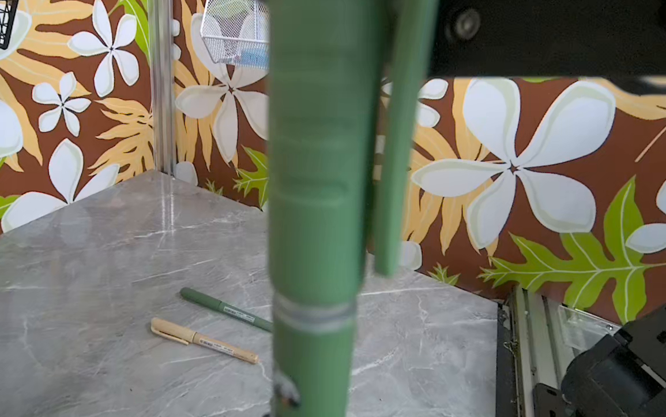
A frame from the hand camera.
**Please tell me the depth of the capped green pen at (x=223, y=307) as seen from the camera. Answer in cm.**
It's roughly 49.6 centimeters from the lens.

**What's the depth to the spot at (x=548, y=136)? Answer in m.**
Roughly 0.579 meters.

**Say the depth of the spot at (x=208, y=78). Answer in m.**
That's 0.741 meters.

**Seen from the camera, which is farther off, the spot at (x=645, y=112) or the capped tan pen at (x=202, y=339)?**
Looks like the spot at (x=645, y=112).

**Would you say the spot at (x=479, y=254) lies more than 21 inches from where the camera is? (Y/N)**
Y

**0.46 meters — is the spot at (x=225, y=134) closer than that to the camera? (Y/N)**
N

